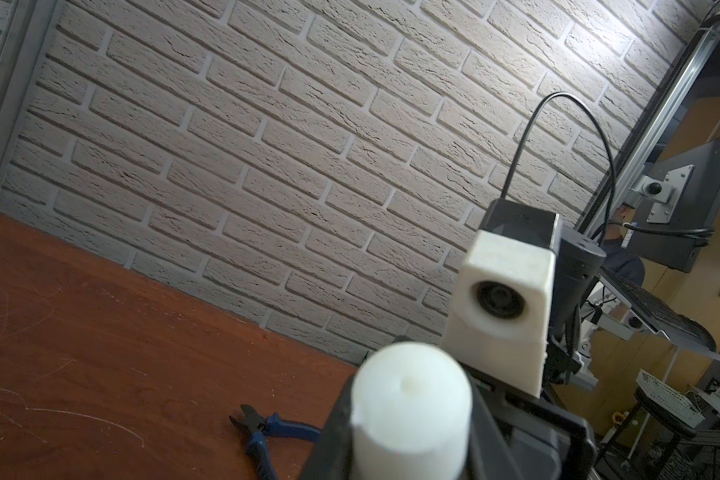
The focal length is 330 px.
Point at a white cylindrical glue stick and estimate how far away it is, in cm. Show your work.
Location: (412, 397)
Edges: (351, 411), (471, 411)
Span in pixels = 471 - 351 = 120 px
Physical span: about 2.4 cm
Distance from the camera = focal length * physical span / span in pixels = 330 * 2.4 / 120 = 6.6 cm
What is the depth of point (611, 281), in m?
0.64
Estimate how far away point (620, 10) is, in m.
0.63
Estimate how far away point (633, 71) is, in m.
0.66
